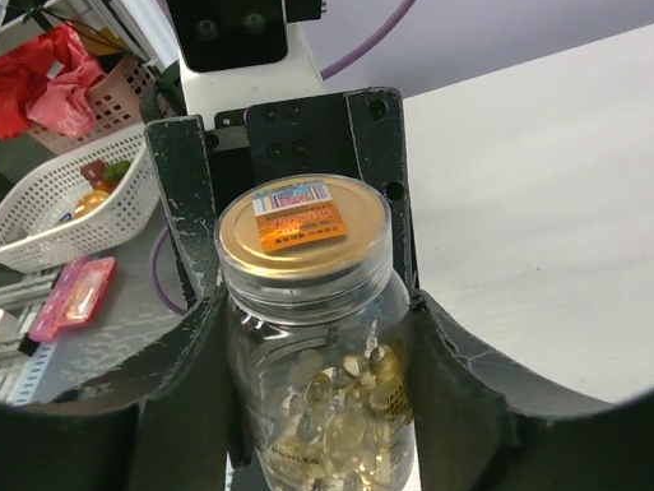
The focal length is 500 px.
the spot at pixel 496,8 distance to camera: 0.684 metres
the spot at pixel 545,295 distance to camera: 0.456 metres
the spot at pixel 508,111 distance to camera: 0.631 metres
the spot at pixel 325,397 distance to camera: 0.112 metres
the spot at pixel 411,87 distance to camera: 0.796 metres
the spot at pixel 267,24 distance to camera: 0.184 metres
